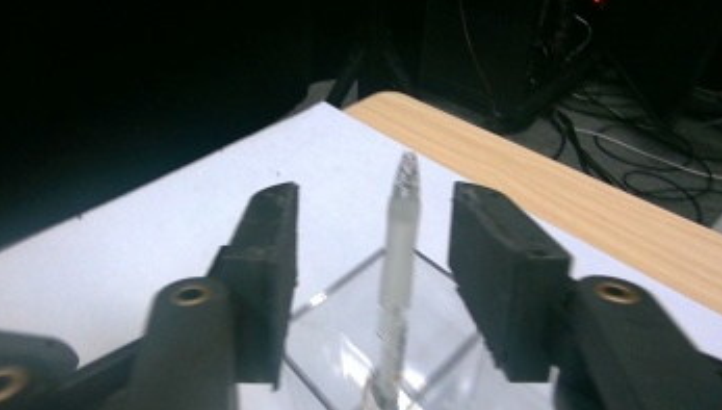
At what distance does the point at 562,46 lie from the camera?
1.584 meters

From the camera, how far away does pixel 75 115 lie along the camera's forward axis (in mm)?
626

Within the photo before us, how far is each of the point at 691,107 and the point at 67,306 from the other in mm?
1891

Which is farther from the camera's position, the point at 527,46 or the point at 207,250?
the point at 527,46

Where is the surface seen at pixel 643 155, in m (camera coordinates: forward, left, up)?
(1.420, -0.859, 0.153)

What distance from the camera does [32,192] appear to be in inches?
24.92

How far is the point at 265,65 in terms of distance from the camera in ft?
2.642

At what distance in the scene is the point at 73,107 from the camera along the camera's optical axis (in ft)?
2.028

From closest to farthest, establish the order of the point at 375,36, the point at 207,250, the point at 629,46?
the point at 207,250, the point at 375,36, the point at 629,46

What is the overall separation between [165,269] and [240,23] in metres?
0.565

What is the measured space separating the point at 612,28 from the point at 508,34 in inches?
22.50

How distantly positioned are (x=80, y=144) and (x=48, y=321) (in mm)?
480

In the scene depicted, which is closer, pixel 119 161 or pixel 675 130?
pixel 119 161

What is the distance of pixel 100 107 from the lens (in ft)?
2.115

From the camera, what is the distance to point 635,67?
1.509 m

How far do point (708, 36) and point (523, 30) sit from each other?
1.432ft

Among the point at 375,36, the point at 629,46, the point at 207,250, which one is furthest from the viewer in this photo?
the point at 629,46

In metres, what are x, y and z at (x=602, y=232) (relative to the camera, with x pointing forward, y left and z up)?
(0.332, -0.171, -0.019)

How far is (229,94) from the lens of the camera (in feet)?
2.577

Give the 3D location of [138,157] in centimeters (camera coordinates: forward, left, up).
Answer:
(72.2, 36.8, 7.9)

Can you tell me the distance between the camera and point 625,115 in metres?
1.595

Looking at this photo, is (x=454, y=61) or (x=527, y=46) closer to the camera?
(x=527, y=46)

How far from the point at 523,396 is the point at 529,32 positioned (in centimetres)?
129.9
